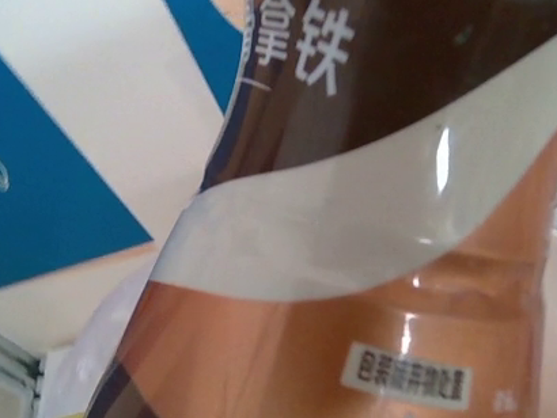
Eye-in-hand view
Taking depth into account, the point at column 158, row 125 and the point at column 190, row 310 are 15.3 inches apart.
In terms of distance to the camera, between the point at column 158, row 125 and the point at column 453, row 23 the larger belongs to the point at column 158, row 125.
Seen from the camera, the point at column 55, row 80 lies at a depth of 15.4 inches.
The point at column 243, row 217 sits 2.7 inches from the camera.
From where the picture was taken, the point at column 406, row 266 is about 2.5 inches away.
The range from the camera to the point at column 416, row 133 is 2.7 inches.
